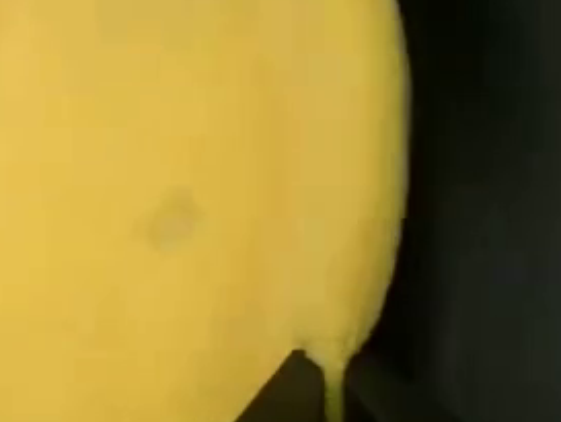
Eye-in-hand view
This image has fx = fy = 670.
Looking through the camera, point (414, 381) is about 12 centimetres away.
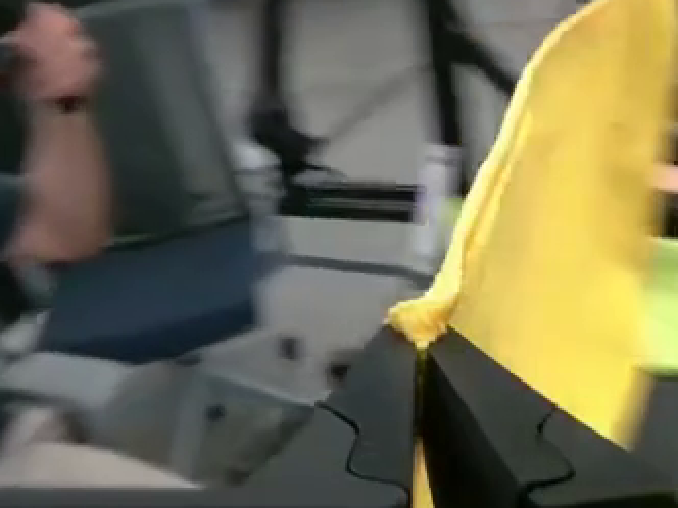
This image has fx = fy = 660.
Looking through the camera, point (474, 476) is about 7 centimetres away.
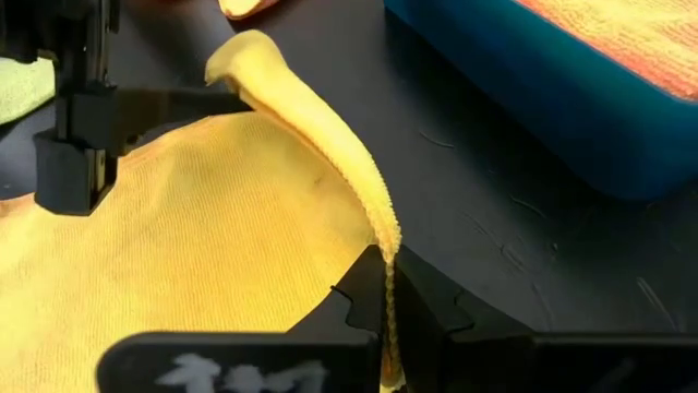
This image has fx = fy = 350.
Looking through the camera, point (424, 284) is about 8 centimetres away.
